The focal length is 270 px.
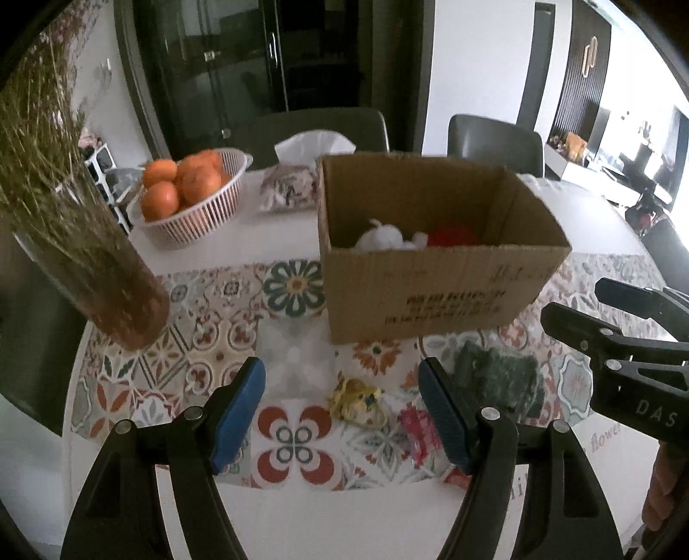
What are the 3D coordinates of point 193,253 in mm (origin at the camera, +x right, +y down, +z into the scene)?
(-250, -67, 393)

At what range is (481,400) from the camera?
22.2 centimetres

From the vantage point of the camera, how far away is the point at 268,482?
0.207 meters

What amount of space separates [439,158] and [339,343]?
0.774 ft

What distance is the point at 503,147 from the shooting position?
1.835 ft

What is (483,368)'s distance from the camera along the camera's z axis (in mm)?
238

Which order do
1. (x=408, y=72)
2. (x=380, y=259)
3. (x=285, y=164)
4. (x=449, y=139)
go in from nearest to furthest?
(x=380, y=259)
(x=285, y=164)
(x=449, y=139)
(x=408, y=72)

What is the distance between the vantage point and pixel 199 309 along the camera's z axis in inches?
12.89

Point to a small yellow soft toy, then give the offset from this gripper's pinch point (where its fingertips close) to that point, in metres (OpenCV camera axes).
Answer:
(355, 401), offset (0.014, 0.066, 0.102)

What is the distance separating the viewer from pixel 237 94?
1038mm

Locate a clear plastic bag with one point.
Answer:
(289, 189)

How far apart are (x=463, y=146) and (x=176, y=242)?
2.248 ft

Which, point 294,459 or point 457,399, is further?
point 294,459

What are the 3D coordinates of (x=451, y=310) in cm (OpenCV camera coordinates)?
(10.7, 1.7, 24.3)

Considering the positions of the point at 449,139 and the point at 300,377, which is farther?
the point at 449,139

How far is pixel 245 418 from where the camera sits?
0.087m

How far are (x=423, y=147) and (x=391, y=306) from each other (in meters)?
1.387

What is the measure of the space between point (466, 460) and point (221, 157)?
609 millimetres

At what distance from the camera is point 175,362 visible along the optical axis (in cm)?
28.2
